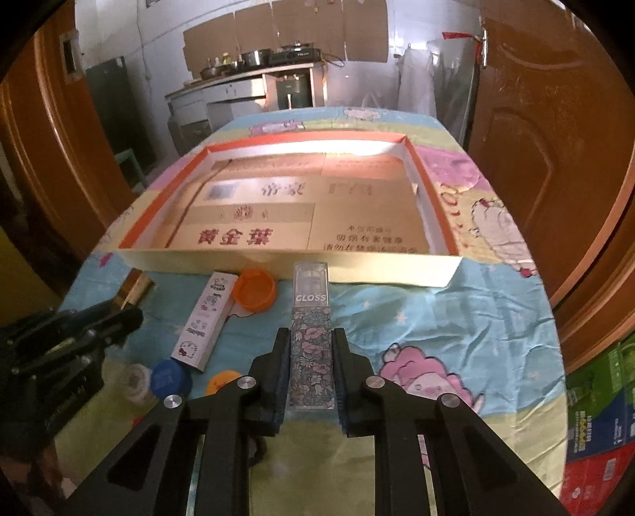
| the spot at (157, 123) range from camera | 193.3 centimetres |
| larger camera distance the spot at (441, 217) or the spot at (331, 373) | the spot at (441, 217) |
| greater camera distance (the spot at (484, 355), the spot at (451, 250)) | the spot at (451, 250) |
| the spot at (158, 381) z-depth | 12.5 centimetres |
